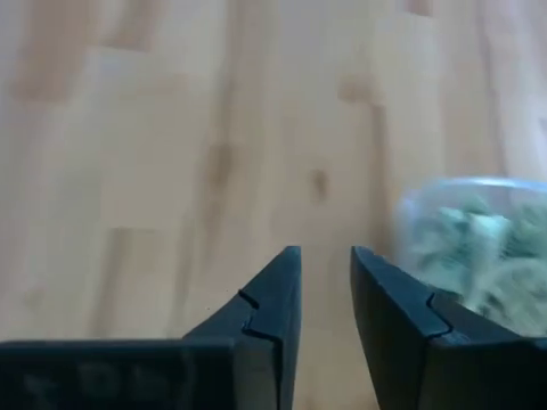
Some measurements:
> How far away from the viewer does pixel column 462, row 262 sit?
About 19.7 centimeters
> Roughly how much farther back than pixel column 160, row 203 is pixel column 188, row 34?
About 4.0 centimeters
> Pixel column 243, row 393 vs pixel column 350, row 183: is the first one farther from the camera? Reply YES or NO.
NO
